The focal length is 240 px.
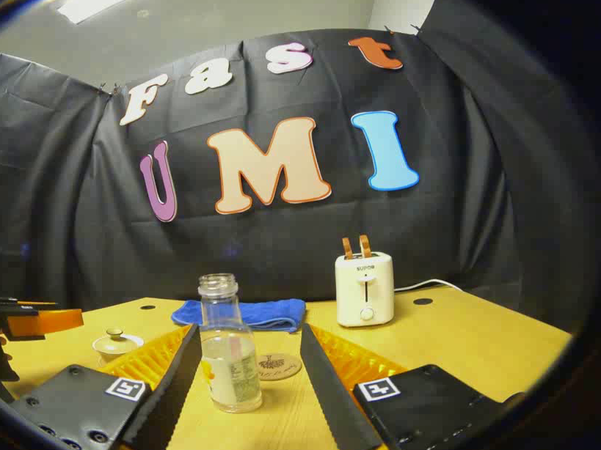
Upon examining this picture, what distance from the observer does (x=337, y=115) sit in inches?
28.51

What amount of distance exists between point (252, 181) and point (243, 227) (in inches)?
6.81

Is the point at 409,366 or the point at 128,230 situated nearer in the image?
the point at 409,366

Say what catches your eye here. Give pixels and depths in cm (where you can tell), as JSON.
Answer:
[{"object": "coaster", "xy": [278, 366], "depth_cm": 30.7}, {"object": "water bottle", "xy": [228, 344]}]

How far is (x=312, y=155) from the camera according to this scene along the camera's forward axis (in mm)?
717

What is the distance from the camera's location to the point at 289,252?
0.71m

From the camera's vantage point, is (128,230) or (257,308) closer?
(257,308)

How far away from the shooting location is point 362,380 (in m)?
0.08

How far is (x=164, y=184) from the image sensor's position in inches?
29.66

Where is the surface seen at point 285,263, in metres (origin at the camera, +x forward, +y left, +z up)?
(0.715, 0.046, -0.135)

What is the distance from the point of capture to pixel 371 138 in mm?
697

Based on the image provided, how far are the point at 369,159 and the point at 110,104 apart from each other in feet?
4.80

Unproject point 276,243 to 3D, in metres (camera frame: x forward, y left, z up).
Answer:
(0.719, 0.074, -0.066)

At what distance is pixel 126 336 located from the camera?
28.0cm

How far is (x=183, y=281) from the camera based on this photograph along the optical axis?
748mm

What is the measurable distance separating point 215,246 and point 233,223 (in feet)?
0.37

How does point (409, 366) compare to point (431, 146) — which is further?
point (431, 146)

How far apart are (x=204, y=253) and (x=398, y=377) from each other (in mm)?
772
